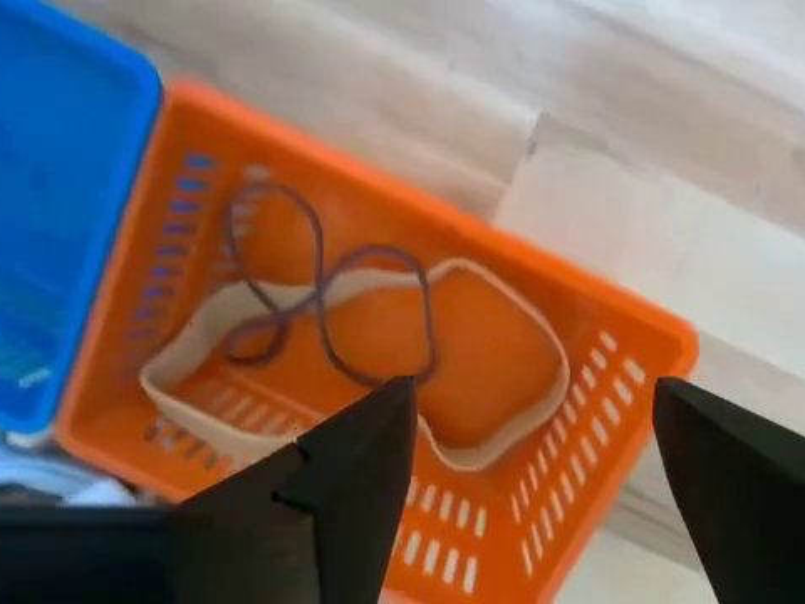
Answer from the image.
What left/right and up/down correction puts the orange basket seen at (502, 520) dead ahead of the jaws? left by 5 mm; down by 89 mm
How far forward along the gripper's axis does the blue basket seen at (54, 91) sit relative to the gripper's fingertips? 110 mm
What advance is still needed to bring the fingertips level with the orange basket seen at (502, 520)? 65 mm
What left-right shift would put the TCP in line with the blue basket seen at (54, 91)? left by 164 mm
